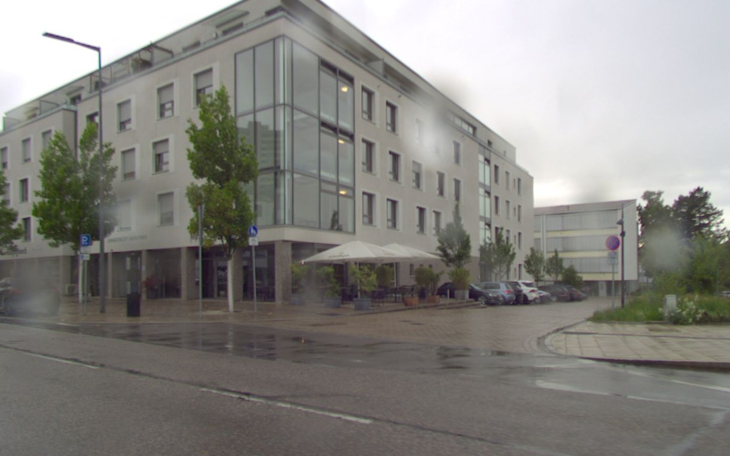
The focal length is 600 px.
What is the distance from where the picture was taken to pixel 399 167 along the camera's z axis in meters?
39.3

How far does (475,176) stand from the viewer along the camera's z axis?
53.7 metres

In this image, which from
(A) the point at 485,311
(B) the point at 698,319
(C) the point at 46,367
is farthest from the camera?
(A) the point at 485,311

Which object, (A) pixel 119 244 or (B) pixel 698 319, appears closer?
(B) pixel 698 319

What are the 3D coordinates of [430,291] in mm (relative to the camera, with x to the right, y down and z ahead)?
(3157, 2952, 28382)

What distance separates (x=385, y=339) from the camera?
1476 centimetres

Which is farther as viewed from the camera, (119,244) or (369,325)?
(119,244)

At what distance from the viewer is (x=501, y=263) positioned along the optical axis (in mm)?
42809

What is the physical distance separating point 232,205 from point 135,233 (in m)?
16.6

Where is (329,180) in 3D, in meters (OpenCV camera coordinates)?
(-1.85, -2.44, 31.79)

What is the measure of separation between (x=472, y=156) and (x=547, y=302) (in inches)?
561

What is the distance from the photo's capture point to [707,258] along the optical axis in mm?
66323

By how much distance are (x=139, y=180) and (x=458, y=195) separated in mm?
25348

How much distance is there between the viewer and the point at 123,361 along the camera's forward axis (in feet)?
36.0

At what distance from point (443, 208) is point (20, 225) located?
33272 mm

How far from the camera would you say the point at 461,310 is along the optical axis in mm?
29332

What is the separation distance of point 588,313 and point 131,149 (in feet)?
91.8

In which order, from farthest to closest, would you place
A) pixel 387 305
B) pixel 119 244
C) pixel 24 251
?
pixel 24 251
pixel 119 244
pixel 387 305

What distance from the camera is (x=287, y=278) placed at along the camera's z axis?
90.8 feet

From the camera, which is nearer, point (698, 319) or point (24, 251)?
point (698, 319)

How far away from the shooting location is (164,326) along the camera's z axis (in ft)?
61.3

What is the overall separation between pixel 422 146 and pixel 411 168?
3.16 metres

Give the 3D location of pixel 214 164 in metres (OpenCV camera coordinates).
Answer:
(-5.60, -2.32, 22.56)
